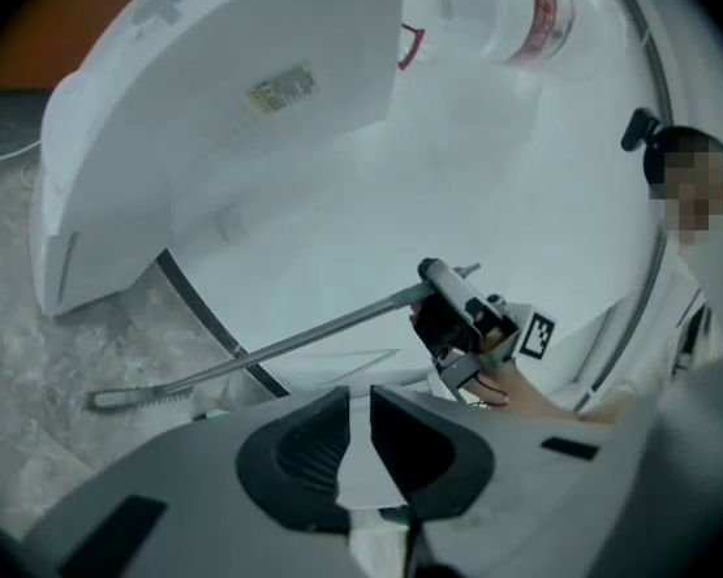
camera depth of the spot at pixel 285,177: 45 cm
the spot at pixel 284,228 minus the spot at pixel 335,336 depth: -20 cm
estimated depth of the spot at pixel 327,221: 51 cm
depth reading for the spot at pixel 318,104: 36 cm
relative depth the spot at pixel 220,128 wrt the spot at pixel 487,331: 16 cm
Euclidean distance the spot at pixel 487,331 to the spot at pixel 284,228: 52 cm
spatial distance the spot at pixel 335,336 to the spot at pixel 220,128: 76 cm
